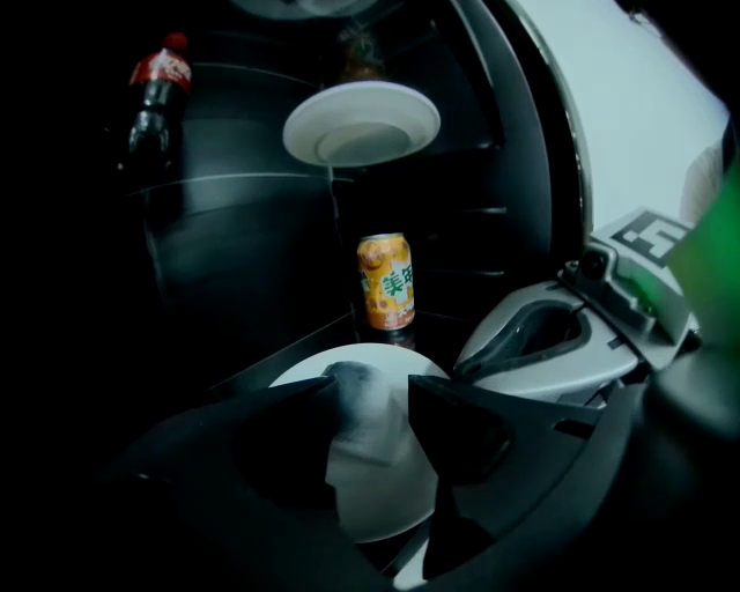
[request] Guess the length of the orange can. No need to be exact. Tell me briefly.
[reply] Maybe 11 centimeters.
[request] how far apart the orange can located at (386, 281) and the fridge located at (230, 184)
No need to be exact. Tell me briefly.
[reply] That's roughly 23 centimeters.
[request] Any idea how wide the orange can is? No need to be exact. Tell me briefly.
[reply] Roughly 6 centimeters.
